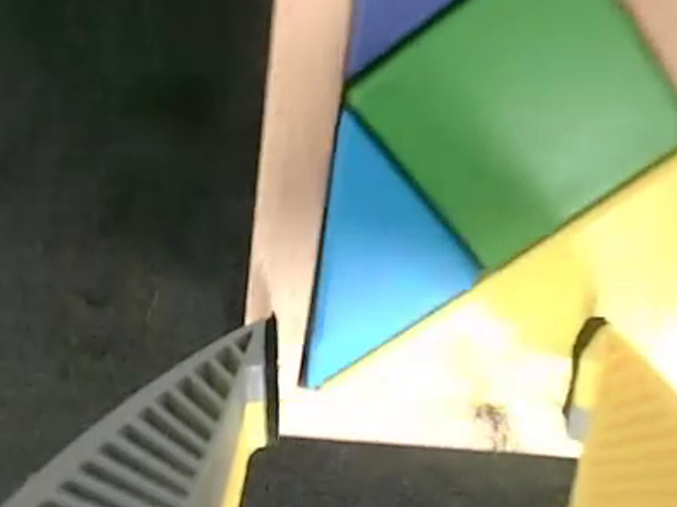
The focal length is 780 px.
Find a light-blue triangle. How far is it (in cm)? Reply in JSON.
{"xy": [377, 244], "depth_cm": 11.6}
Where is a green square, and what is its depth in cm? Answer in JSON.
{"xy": [523, 115], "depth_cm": 10.6}
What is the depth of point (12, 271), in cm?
12.4
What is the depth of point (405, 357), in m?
0.13
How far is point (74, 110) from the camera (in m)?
0.11
